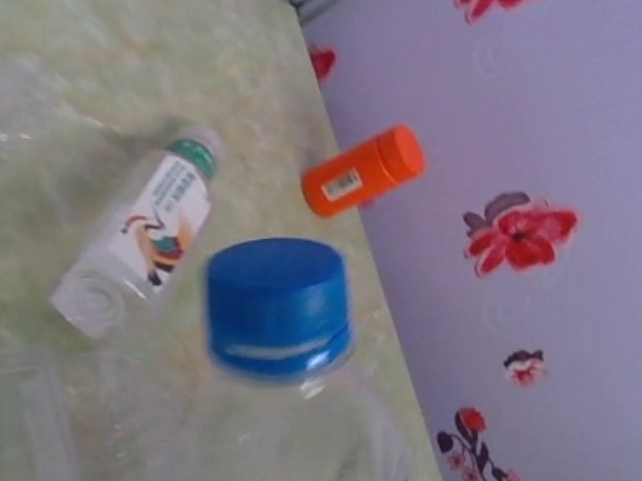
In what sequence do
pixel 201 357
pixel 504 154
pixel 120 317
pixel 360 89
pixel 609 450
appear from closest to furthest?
pixel 120 317 → pixel 201 357 → pixel 609 450 → pixel 504 154 → pixel 360 89

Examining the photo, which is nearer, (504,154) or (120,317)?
(120,317)

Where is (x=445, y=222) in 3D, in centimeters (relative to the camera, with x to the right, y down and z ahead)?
(13.7, -1.9, 77.6)

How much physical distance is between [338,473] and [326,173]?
531 mm

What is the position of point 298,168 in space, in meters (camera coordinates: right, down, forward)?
(-0.023, -0.070, 0.683)

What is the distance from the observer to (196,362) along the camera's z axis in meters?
0.47

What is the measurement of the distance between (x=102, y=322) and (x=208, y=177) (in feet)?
0.49

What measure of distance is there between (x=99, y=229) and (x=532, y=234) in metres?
0.49

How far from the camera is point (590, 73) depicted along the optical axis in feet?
2.31

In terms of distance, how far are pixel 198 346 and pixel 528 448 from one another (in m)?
0.41

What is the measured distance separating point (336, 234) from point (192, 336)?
0.26m

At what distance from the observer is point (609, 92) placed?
0.69 m

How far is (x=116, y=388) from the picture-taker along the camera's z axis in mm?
402

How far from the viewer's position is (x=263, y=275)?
136mm

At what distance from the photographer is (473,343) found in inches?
29.64

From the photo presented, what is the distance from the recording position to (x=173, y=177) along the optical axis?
1.411ft

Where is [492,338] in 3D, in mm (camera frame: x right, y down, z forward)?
(183, 106, 742)

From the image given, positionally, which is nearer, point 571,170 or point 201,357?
point 201,357

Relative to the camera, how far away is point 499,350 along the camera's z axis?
2.422ft

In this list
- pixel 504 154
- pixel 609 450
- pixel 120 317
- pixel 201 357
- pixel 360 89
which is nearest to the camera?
pixel 120 317

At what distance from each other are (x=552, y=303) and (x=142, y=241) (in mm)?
482

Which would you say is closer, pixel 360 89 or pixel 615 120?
pixel 615 120

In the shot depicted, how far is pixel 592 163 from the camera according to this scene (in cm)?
70.0
